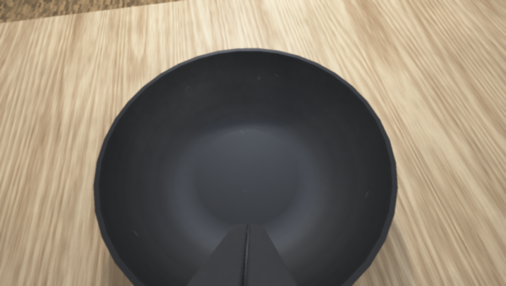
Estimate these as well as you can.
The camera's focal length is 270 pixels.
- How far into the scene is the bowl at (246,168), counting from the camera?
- Its depth is about 0.195 metres.
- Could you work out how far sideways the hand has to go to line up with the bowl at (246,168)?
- Looks like 0.007 metres to the left.
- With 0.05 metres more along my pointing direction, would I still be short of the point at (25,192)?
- yes
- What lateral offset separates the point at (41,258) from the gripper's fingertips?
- Looks like 0.136 metres to the left.
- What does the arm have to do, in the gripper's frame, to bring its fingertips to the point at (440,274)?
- Should be 0.113 metres to the right, 0.071 metres down and 0.053 metres forward.
